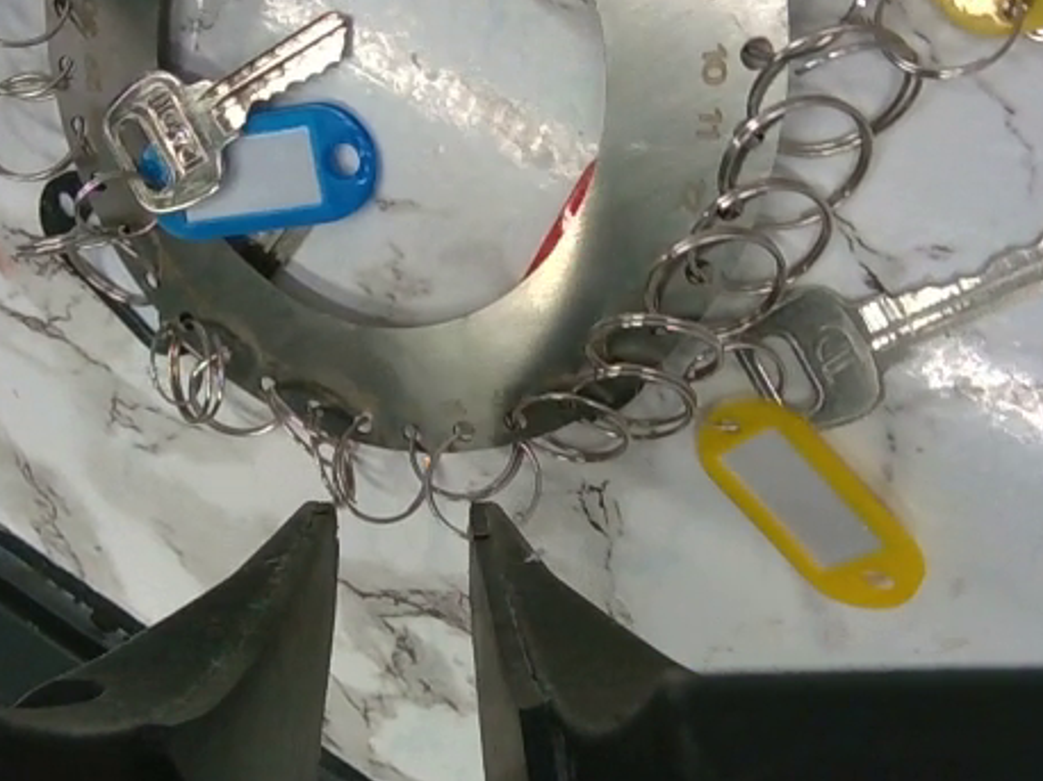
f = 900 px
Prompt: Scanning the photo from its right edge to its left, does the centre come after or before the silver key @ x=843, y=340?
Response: after

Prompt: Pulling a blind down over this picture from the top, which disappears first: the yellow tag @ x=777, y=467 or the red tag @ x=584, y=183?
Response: the red tag

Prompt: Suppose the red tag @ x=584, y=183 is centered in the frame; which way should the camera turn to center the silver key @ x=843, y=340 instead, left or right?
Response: right

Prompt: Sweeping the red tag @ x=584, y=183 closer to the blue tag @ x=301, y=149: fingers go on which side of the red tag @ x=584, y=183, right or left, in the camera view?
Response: right

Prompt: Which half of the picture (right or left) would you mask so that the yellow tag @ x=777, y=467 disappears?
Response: right

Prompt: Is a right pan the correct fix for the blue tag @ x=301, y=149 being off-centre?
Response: no

